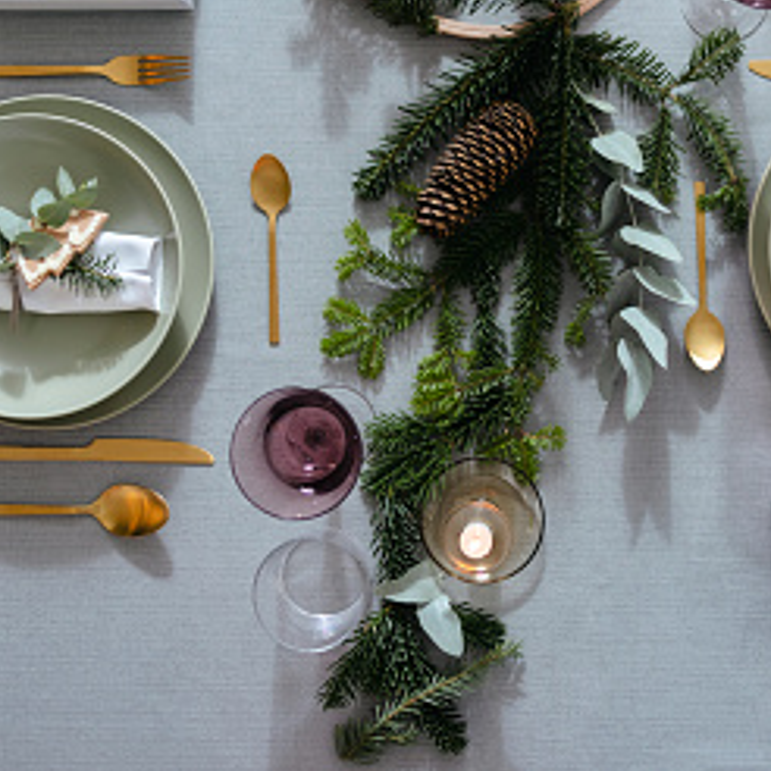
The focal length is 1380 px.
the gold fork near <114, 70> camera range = 110.0 cm
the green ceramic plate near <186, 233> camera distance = 108.9 cm
